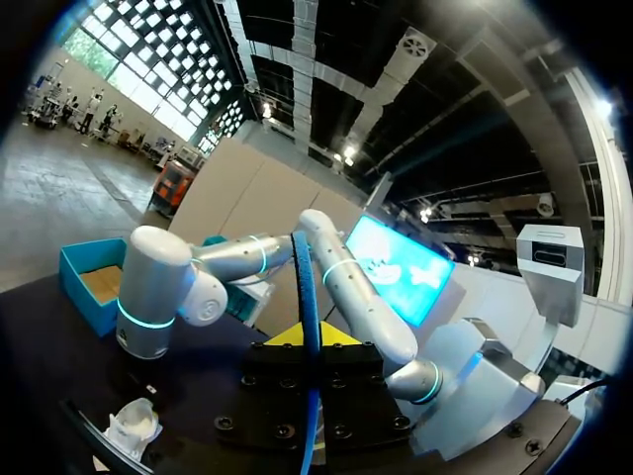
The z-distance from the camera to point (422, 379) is 36.0 cm.
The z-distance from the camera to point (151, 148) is 546.4 cm.
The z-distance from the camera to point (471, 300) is 217.0 cm.
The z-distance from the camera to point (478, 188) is 407.5 cm.
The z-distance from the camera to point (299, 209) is 223.3 cm.
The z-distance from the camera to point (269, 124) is 706.0 cm.
